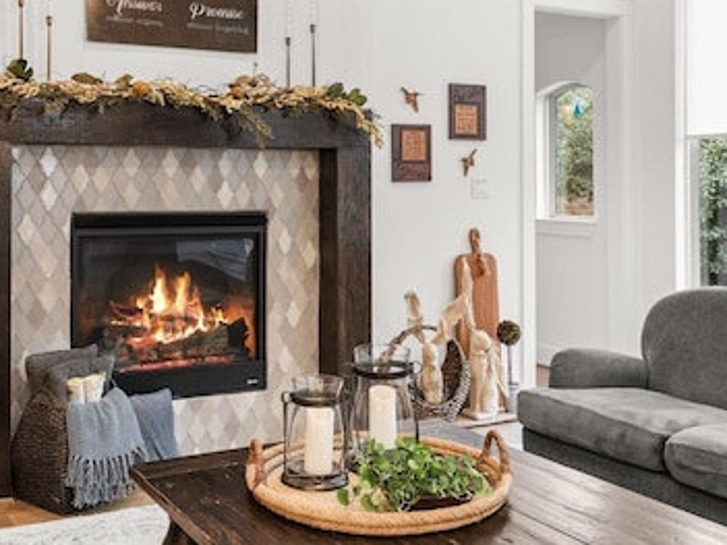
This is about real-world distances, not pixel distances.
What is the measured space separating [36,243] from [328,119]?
1448mm

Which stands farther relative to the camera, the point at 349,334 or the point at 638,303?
the point at 638,303

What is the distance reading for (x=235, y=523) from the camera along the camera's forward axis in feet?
6.83

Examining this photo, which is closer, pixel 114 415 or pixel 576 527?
pixel 576 527

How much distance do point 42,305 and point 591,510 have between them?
2.55 metres

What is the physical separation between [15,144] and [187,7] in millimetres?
1034

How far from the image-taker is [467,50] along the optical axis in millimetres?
5094

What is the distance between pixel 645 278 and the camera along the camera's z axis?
18.9 feet

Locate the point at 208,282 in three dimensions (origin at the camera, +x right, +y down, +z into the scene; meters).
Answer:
(-0.74, 0.05, 4.29)

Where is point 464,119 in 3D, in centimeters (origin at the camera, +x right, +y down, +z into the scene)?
(57, -86, 508)

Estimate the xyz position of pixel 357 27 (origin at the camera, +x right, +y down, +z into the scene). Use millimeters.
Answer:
(-31, -1223, 4475)

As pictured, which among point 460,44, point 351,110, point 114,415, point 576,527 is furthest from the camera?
point 460,44

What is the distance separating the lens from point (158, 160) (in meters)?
4.06

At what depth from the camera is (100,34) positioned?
12.6ft

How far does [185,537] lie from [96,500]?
1.25 m

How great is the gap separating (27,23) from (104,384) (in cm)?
154

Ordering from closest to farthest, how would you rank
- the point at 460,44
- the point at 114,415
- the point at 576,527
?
1. the point at 576,527
2. the point at 114,415
3. the point at 460,44

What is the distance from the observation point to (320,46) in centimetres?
437

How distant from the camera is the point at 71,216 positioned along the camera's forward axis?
3876 millimetres

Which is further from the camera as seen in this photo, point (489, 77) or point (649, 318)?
point (489, 77)

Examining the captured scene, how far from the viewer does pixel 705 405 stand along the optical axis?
3.66 meters

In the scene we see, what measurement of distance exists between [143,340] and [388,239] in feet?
4.73

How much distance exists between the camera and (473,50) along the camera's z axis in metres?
5.12
